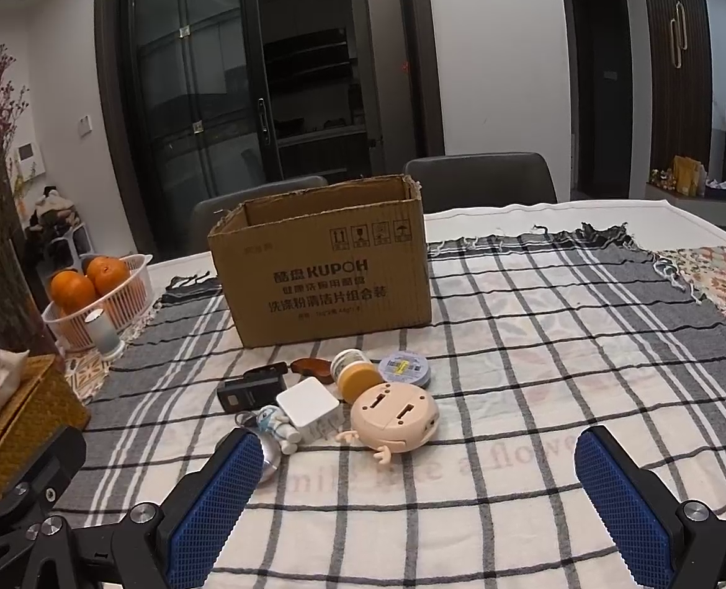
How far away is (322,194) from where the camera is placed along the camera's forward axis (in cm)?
50.9

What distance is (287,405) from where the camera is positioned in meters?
0.332

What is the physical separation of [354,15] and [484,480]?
1899 mm

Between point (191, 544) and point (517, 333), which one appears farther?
point (517, 333)

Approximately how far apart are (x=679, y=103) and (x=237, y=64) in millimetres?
2898

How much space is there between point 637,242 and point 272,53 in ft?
7.831

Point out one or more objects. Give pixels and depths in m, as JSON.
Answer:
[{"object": "checked cloth", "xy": [537, 391], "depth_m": 0.317}, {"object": "round tin", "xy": [406, 369], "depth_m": 0.353}]

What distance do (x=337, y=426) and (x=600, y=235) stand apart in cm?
54.8

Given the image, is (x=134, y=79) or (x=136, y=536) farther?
(x=134, y=79)

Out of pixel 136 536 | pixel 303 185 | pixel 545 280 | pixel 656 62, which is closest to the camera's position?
pixel 136 536

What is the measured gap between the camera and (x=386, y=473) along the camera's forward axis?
274 millimetres

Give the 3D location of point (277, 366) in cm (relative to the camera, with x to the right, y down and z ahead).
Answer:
(-9.4, 7.6, 40.5)

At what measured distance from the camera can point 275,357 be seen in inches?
17.25

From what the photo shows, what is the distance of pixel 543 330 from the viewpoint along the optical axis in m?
0.394

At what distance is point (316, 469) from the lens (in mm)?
289

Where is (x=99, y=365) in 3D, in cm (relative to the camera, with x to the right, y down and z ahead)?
(-43.1, 10.2, 50.4)

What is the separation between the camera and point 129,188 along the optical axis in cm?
164.3

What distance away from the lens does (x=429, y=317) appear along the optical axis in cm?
43.6
